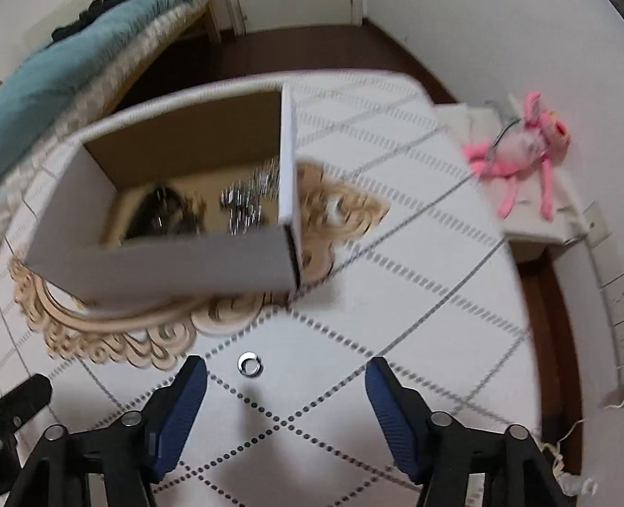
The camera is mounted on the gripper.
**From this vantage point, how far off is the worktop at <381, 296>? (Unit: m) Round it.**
I'd say 0.17 meters.

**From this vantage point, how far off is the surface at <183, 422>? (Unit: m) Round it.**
I'd say 0.08 meters.

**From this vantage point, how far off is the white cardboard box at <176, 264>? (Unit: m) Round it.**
I'd say 0.13 meters.

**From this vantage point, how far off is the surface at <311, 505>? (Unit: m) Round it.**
I'd say 0.11 meters.

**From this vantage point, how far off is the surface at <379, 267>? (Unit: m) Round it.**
I'd say 0.18 meters.

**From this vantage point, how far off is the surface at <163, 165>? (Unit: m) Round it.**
I'd say 0.21 meters.

